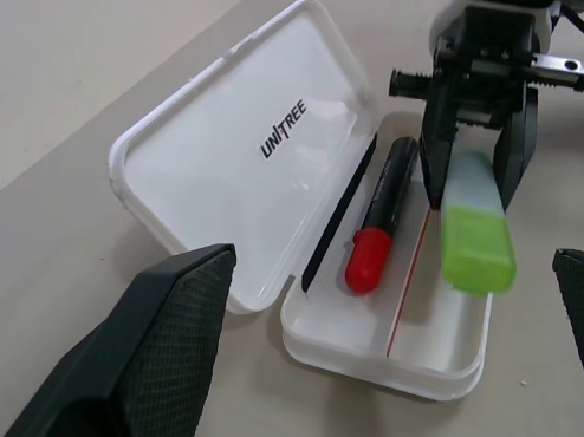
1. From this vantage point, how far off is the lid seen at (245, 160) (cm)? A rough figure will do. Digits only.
22
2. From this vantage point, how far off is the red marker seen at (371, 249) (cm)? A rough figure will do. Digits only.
23
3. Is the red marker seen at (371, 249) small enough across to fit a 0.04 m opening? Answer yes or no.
Yes
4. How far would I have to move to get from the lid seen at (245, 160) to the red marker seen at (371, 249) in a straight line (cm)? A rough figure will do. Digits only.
7
